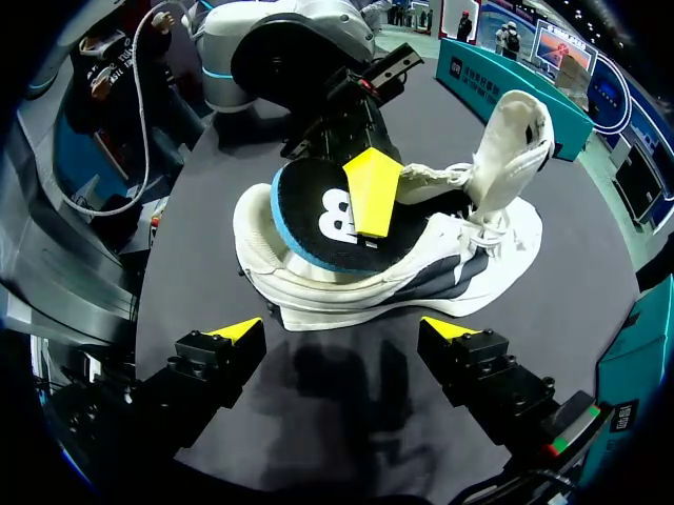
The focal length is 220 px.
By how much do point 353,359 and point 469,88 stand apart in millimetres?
562

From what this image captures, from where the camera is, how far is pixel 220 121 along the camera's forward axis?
1.284 ft

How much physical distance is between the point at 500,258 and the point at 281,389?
0.697ft

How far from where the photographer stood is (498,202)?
0.309ft

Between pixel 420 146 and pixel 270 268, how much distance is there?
0.29 metres

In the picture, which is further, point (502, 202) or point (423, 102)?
point (423, 102)

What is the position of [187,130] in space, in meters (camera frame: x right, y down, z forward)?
(-0.746, -0.540, 0.792)

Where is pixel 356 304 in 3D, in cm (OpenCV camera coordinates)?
(0.9, 3.7, 13.0)

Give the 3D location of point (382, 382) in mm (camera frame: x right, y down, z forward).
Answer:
(34, 117, 157)

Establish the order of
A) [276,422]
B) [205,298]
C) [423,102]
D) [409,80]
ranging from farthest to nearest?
[409,80] → [423,102] → [205,298] → [276,422]

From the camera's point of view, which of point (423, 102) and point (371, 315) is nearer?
point (371, 315)

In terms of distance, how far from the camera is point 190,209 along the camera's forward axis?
0.26m

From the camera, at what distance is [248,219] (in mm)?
105

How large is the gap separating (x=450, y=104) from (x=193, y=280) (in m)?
0.57

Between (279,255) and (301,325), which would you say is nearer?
(279,255)

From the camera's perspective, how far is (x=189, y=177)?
0.988 ft

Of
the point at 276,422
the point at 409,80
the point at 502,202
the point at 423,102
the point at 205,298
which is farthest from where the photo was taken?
the point at 409,80

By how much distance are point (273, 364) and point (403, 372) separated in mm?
112

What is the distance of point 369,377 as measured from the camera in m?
0.16

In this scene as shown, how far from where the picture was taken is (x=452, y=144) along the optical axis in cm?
30.5

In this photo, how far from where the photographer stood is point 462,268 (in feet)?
0.45

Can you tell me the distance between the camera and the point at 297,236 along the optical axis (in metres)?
0.09

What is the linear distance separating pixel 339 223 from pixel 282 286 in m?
0.05
